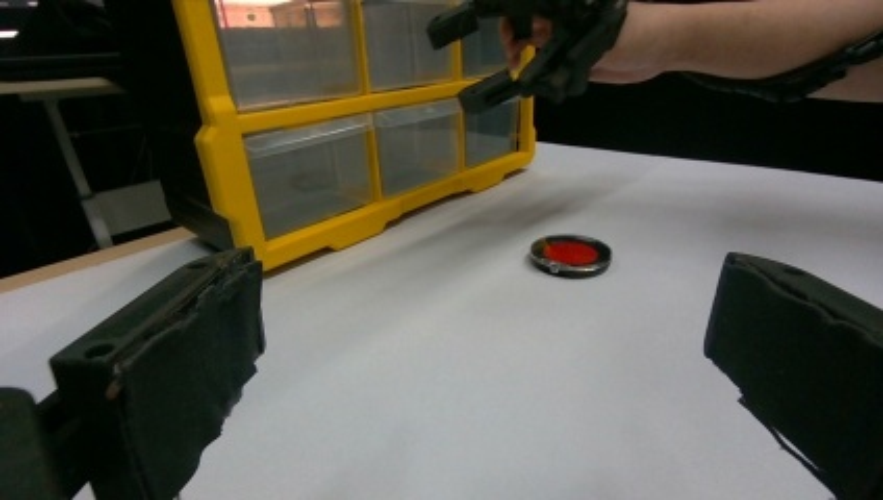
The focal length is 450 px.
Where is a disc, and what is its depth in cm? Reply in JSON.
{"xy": [569, 253], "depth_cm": 34.6}
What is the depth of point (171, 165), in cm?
36.7
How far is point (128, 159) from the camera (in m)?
1.45
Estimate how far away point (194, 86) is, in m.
0.29
